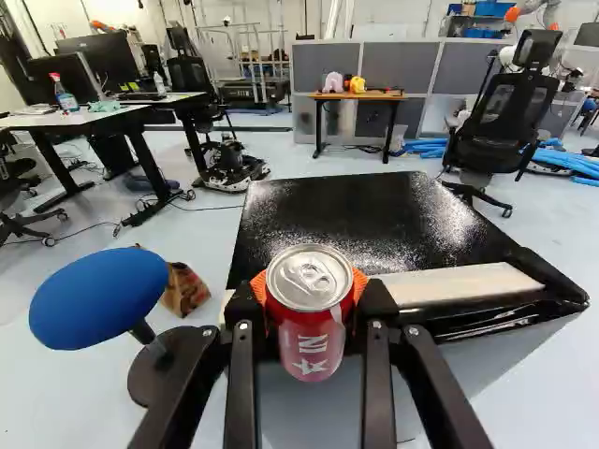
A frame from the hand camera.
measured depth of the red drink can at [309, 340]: 0.139 m.
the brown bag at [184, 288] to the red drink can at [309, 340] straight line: 1.114 m.
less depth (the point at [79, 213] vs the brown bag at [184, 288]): The brown bag at [184, 288].
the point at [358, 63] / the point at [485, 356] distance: 3.094 m.
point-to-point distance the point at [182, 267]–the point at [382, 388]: 1.108 m.
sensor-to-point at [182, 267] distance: 1.018 m.
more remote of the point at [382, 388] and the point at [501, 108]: The point at [501, 108].
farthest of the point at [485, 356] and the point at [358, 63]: The point at [358, 63].
